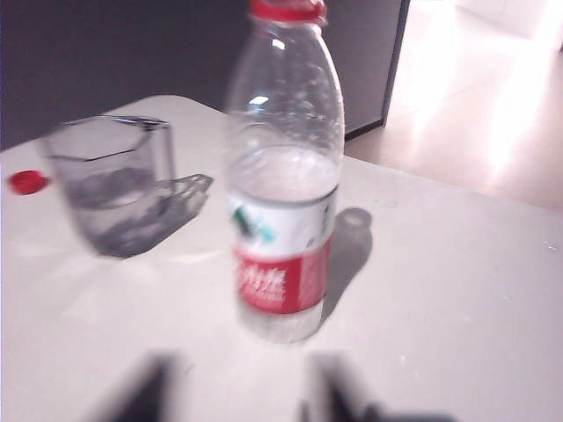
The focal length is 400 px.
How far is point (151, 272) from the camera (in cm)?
34.4
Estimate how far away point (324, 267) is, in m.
0.257
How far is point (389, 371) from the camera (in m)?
0.276
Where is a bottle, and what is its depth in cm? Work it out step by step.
Position in the image: (284, 136)
Edges: (226, 170), (339, 170)
Apparent span = 339 - 226 = 113 px
Real span ≈ 5.9 cm
Depth = focal length × real span / apparent span = 400 × 5.9 / 113 = 20.9 cm
